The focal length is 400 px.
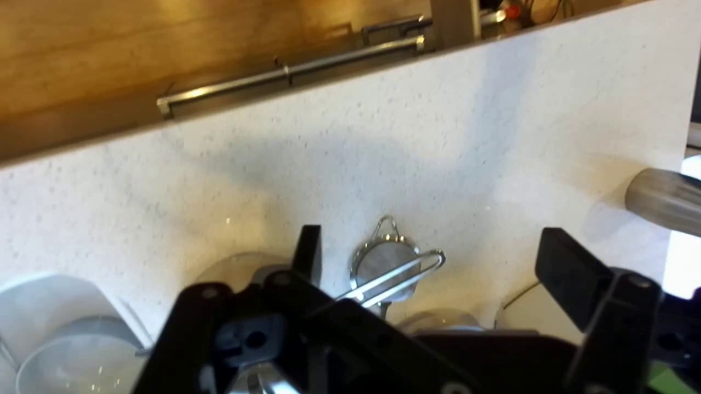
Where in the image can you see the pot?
[263, 378]

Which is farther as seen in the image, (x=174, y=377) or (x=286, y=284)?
(x=286, y=284)

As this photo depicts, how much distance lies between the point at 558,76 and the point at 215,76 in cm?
96.8

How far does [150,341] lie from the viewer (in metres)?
0.464

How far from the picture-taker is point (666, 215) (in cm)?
59.2

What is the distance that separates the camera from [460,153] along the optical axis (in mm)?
508

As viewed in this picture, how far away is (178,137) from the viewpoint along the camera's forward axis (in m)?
0.392

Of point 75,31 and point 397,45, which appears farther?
point 75,31

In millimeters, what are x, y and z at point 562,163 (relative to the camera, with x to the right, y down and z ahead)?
(297, -50, 572)

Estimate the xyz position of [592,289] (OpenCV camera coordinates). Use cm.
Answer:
(7.5, 2.8, 12.6)

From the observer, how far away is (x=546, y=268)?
0.155m

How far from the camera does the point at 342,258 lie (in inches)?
19.91

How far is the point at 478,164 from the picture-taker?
1.720ft

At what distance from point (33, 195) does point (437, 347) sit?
41.9 cm

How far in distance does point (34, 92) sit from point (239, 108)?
0.997 meters

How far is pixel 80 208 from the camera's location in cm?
38.6

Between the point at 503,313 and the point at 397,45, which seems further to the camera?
the point at 503,313

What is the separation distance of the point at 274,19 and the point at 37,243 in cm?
98.7
